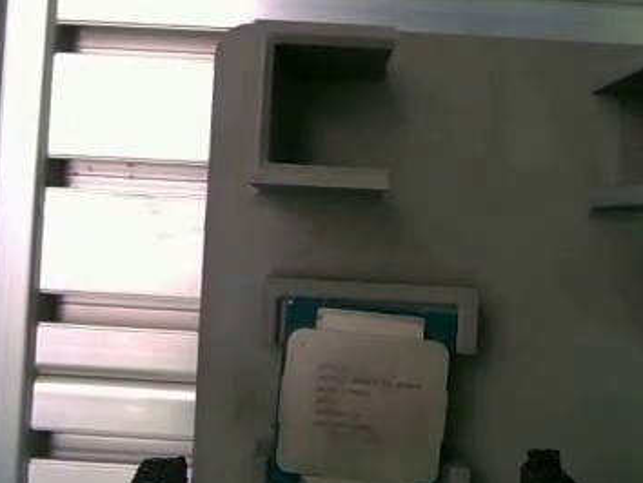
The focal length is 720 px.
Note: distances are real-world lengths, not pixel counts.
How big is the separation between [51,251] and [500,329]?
13.1cm

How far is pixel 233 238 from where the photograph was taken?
0.20 metres

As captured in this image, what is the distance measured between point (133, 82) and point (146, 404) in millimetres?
94

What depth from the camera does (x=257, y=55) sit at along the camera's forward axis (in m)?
0.16

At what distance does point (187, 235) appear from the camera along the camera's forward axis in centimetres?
21.0

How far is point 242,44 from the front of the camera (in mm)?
202

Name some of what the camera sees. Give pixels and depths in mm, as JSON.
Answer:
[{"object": "fixture block", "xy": [549, 298], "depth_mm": 204}]

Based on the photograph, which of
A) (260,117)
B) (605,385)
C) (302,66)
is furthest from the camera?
(605,385)

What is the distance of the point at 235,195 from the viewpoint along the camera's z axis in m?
0.20

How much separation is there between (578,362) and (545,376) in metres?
0.01

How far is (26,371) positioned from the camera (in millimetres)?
211

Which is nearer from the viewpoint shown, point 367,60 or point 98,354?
point 367,60

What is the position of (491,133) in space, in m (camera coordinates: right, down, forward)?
(0.048, -0.031, 0.203)

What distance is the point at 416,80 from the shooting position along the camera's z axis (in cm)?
20.2

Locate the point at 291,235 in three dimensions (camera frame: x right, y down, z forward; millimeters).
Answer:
(-8, -2, 203)

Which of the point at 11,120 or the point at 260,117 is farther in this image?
the point at 11,120

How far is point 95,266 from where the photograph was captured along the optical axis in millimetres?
210

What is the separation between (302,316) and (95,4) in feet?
0.36
